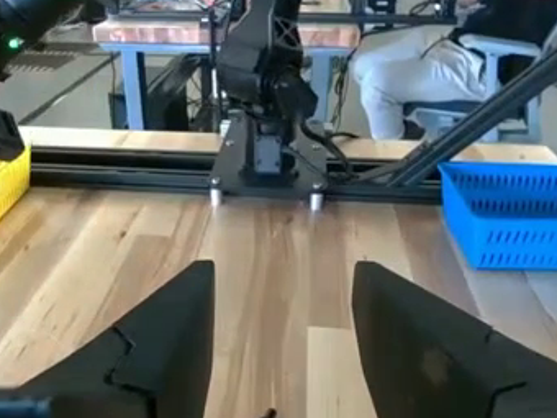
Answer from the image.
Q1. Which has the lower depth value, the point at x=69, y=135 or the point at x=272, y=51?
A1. the point at x=272, y=51

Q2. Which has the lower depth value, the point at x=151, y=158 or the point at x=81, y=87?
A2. the point at x=151, y=158

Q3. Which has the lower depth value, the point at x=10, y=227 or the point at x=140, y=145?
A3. the point at x=10, y=227

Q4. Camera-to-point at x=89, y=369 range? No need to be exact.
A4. 6 cm

